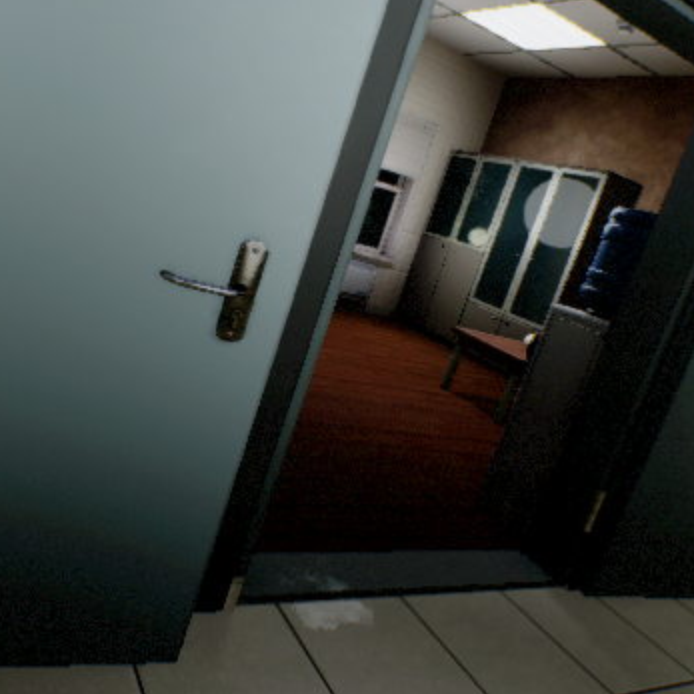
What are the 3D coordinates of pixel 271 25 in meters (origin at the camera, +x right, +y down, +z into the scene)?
(-0.15, -0.62, 1.17)

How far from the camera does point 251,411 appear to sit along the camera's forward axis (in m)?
1.45

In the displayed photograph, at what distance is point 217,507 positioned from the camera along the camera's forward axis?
1496mm

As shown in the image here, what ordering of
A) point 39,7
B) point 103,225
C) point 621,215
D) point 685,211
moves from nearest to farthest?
1. point 39,7
2. point 103,225
3. point 685,211
4. point 621,215

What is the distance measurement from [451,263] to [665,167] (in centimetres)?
230

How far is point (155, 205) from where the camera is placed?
1.19 m

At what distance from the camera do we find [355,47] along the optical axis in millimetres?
1268

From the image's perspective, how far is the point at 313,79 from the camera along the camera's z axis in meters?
1.25

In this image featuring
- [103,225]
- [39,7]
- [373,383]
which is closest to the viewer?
[39,7]

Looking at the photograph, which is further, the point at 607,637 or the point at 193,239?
the point at 607,637

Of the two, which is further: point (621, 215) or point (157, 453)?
point (621, 215)

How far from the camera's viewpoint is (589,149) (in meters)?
7.05

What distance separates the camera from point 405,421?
4.30 meters

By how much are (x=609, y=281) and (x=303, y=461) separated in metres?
1.61

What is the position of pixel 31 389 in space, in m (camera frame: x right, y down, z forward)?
(-0.63, 0.08, 1.20)

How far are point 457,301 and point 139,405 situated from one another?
21.1ft

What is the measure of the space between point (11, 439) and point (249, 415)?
1.65ft

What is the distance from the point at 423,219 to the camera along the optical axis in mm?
8182

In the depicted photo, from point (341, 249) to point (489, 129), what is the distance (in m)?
7.24

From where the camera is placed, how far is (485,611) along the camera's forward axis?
244 cm

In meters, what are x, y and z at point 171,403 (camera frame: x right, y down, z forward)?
(-0.38, 0.12, 1.35)

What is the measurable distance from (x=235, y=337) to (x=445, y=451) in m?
2.83

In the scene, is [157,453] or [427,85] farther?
[427,85]
